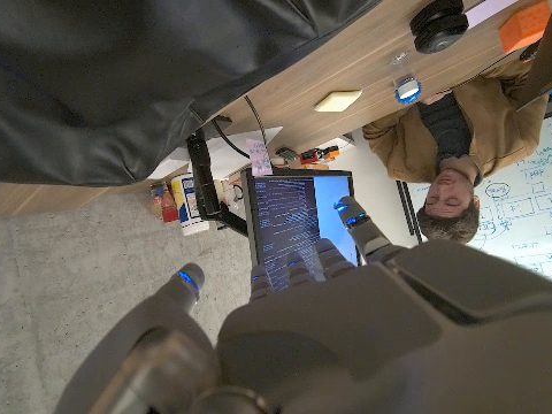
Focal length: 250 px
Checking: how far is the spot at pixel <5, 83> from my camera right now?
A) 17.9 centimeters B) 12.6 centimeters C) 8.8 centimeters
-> A)
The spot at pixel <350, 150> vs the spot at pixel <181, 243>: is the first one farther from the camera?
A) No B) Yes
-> B)
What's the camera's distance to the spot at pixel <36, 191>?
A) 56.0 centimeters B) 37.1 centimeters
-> A)
